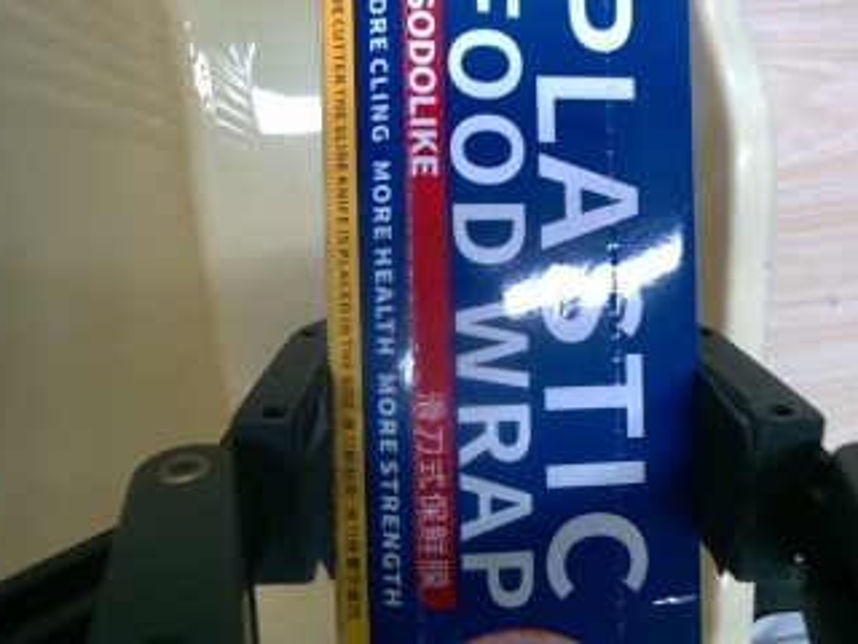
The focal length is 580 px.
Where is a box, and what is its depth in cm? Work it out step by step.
Location: (510, 181)
Endpoints: (330, 322), (692, 318)
Apparent size = √((692 - 330)² + (322 - 318)²) = 362 px
Physical size ≈ 5.2 cm
Distance from the camera = focal length · physical size / apparent size = 580 · 5.2 / 362 = 8.3 cm
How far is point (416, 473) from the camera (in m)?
0.080
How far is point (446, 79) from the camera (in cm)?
7.9
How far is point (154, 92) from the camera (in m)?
0.210
